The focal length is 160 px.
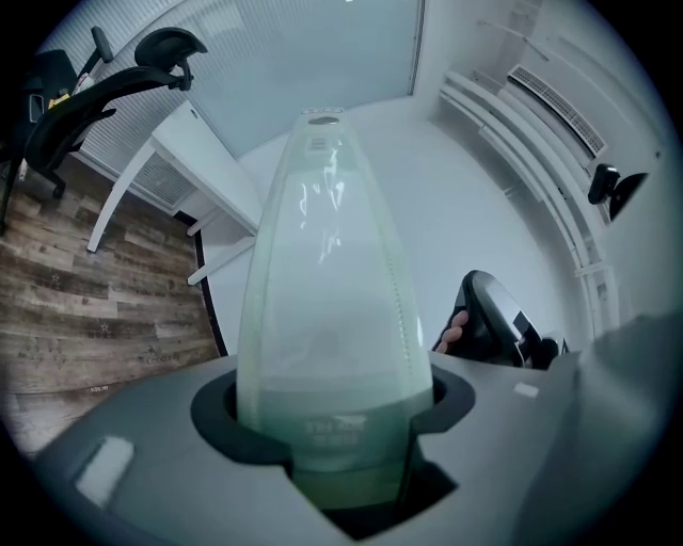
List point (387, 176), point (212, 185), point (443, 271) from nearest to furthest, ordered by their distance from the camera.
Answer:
1. point (212, 185)
2. point (443, 271)
3. point (387, 176)

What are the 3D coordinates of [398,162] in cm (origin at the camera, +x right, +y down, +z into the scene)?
(44.0, -82.6, 104.7)

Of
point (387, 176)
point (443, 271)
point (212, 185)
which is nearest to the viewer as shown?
point (212, 185)

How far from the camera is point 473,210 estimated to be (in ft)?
2.93

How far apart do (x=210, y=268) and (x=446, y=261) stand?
4.920 ft

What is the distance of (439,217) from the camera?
0.91 meters

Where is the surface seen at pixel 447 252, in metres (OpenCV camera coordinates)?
(0.642, -0.114, 0.859)

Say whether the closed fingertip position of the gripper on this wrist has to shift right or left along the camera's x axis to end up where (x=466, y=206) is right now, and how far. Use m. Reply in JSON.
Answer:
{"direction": "right", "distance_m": 0.872}

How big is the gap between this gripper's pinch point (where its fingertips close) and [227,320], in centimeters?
114.6

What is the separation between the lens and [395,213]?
3.130 ft

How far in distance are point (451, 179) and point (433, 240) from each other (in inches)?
22.75

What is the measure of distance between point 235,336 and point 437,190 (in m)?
1.68

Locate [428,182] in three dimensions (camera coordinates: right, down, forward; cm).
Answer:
(62.7, -63.1, 98.1)

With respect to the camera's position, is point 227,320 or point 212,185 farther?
point 227,320

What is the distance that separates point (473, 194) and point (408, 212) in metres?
0.58

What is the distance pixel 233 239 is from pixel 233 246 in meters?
0.18

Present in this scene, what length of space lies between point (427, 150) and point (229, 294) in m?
1.87

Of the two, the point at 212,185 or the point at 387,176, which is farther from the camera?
the point at 387,176

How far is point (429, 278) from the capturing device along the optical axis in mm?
840

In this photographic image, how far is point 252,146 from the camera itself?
0.89 meters

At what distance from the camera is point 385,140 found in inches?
43.81

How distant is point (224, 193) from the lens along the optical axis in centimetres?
56.8

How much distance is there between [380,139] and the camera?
3.672 feet

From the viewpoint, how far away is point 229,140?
75.7cm

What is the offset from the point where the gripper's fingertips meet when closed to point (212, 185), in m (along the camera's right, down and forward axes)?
(-0.515, -0.397, 0.385)

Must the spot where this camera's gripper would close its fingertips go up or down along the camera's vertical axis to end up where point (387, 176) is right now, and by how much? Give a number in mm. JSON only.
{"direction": "up", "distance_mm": 731}
